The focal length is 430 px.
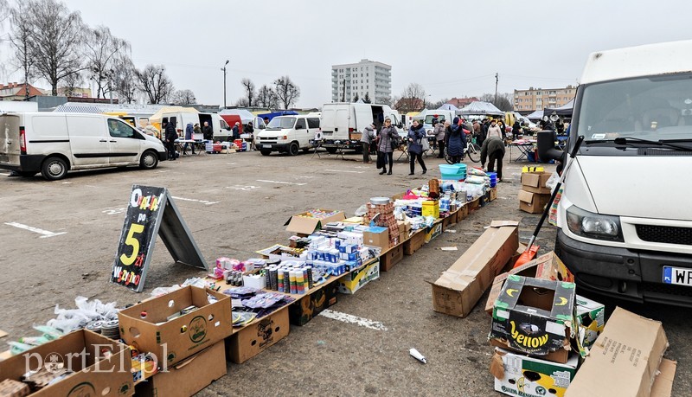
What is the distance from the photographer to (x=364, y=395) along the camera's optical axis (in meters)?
2.87

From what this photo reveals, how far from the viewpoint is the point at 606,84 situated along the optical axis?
4660mm

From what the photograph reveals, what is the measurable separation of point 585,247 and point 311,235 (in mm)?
2890

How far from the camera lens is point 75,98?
202ft

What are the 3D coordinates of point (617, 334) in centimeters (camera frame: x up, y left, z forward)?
(-95, -190, 301)

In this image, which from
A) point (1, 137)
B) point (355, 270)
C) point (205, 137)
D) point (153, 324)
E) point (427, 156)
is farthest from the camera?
point (205, 137)

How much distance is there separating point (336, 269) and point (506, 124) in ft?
123

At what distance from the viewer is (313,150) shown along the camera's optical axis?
79.9 ft

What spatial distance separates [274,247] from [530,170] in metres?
6.03

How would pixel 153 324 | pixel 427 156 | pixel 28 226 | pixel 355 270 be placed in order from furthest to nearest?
1. pixel 427 156
2. pixel 28 226
3. pixel 355 270
4. pixel 153 324

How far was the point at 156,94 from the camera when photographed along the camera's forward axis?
79.1m

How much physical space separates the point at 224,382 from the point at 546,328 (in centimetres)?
220

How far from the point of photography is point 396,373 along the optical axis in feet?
10.2

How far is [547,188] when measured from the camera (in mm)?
8031

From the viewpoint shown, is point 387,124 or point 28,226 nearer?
point 28,226

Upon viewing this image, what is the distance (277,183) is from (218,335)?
9417 mm

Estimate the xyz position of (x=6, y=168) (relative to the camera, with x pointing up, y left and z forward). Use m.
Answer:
(0.90, 10.10, 12.73)

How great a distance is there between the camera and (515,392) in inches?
110

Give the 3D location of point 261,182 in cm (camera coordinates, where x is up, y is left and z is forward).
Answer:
(45, 245, 1244)

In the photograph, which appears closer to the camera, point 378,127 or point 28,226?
point 28,226

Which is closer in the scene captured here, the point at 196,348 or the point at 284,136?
the point at 196,348

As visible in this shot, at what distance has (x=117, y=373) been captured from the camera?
234cm

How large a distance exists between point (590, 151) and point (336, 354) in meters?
3.02
